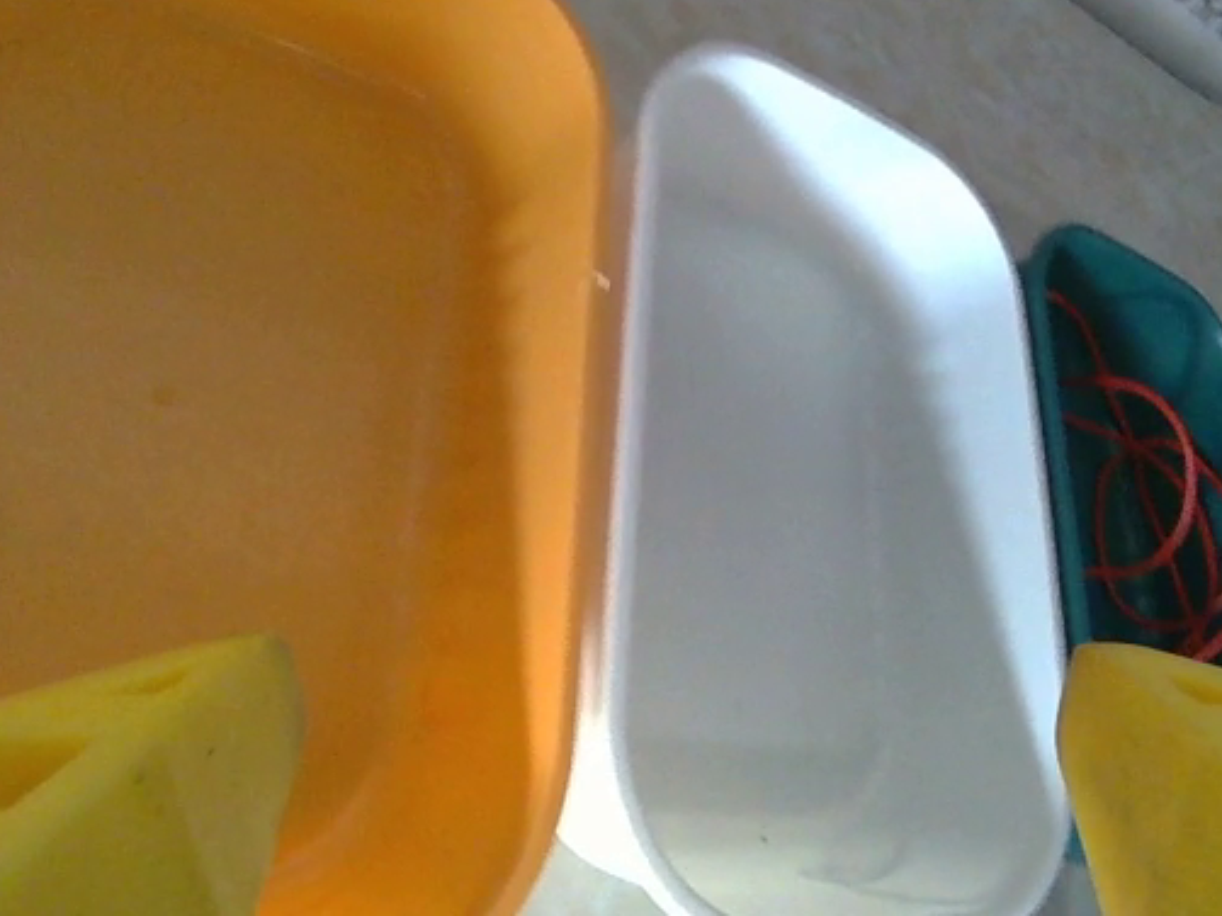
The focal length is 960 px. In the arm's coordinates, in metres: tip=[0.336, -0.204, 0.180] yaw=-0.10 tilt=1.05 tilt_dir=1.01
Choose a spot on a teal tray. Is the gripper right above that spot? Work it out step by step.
Teal tray: at (1160, 331)
Going straight down, the gripper lands at: (227, 735)
Error right in the picture ≈ 0.363 m
Error up in the picture ≈ 0.186 m
Picture right, in the arm's axes = (cos(yaw), sin(yaw)) = (cos(-0.10), sin(-0.10)) = (0.995, -0.100)
Picture up, in the arm's axes = (-sin(yaw), cos(yaw)) = (0.100, 0.995)
Move = error right * picture right + error up * picture up = 0.363 * (0.995, -0.100) + 0.186 * (0.100, 0.995) = (0.380, 0.149) m
New position = tip + move = (0.336, -0.204) + (0.380, 0.149) = (0.716, -0.055) m
Distance to move = sqrt(0.380^2 + 0.149^2) = 0.408 m
Lined up (within 0.02 m)? 0.408 >= 0.02, so no
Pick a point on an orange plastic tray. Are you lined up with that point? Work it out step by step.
Orange plastic tray: at (258, 137)
Going straight down, the gripper lands at: (227, 735)
Error right in the picture ≈ -0.022 m, ignoring height (the point only appears right of the landing spot because of the viewpoint)
Error up in the picture ≈ 0.149 m
Picture right, in the arm's axes = (cos(yaw), sin(yaw)) = (cos(-0.10), sin(-0.10)) = (0.995, -0.100)
Picture up, in the arm's axes = (-sin(yaw), cos(yaw)) = (0.100, 0.995)
Move = error right * picture right + error up * picture up = -0.022 * (0.995, -0.100) + 0.149 * (0.100, 0.995) = (-0.007, 0.150) m
New position = tip + move = (0.336, -0.204) + (-0.007, 0.150) = (0.329, -0.054) m
Distance to move = sqrt((-0.007)^2 + 0.150^2) = 0.150 m
Lined up (within 0.02 m)? 0.150 >= 0.02, so no
